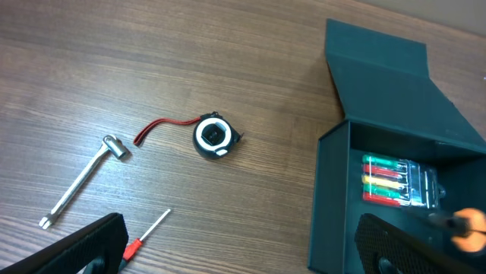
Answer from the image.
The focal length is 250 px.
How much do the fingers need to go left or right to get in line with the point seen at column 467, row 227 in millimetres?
Looks like 204 millimeters to the right.
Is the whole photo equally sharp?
No, the far right is blurry
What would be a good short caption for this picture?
Hand tools beside an open dark green box
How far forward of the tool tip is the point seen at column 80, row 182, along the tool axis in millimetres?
Looks like 180 millimeters.
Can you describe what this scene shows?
A wooden surface has a hammer, a red-handled tool with a thin shaft, and a black roll with a white ring and something red beside it. On the right is an open dark green box holding a set of small tools with colourful handles. Dark gripper fingers reach in from the bottom corners.
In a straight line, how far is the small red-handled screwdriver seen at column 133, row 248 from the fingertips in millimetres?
About 248 millimeters straight-line.
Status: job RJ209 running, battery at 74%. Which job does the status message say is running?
RJ209
